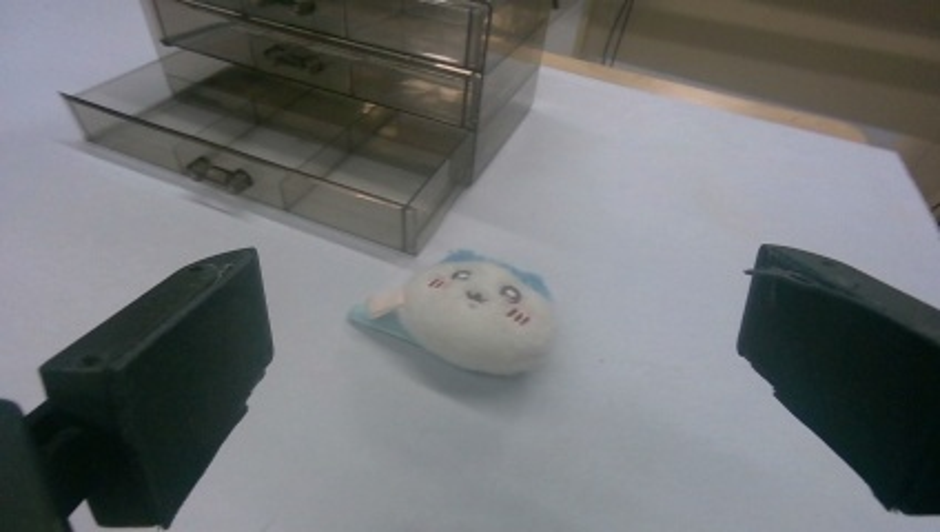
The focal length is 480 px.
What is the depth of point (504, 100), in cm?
30.2
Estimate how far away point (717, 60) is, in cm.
122.6
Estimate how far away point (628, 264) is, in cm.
25.7
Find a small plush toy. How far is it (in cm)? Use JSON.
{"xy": [468, 311], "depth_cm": 17.9}
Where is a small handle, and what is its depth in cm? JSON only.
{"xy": [233, 180], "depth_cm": 25.2}
